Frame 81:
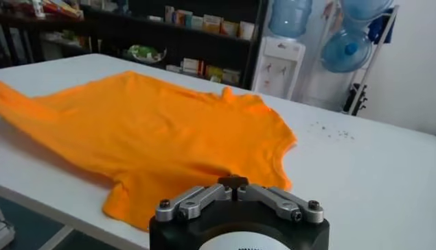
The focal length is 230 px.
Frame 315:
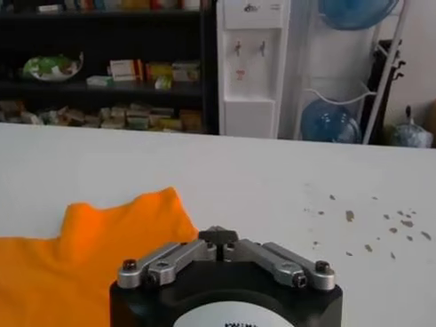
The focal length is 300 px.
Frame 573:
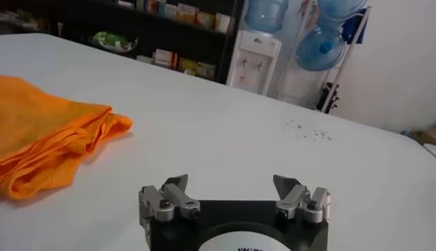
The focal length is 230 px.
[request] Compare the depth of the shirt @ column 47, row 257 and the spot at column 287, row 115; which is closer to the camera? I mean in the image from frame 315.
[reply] The shirt @ column 47, row 257.
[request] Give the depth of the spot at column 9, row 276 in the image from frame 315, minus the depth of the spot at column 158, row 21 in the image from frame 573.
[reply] -156.8 cm.
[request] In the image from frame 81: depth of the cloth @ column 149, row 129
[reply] 45.7 cm.
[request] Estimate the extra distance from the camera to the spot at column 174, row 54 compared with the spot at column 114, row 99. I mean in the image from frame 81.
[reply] 155.1 cm.
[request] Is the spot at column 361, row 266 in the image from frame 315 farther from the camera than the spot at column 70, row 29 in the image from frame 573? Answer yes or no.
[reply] No.
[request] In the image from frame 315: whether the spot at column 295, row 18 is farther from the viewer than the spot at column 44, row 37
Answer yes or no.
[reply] No.
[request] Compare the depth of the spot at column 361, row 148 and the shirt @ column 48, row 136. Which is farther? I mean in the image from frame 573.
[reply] The spot at column 361, row 148.
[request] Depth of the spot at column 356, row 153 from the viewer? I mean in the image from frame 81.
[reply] 48.9 cm.
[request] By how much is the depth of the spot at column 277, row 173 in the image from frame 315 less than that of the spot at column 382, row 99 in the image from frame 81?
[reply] 137.1 cm.
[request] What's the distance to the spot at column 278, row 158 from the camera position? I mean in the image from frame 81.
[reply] 41.0 cm.
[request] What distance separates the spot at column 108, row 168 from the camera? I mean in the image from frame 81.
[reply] 32.9 cm.
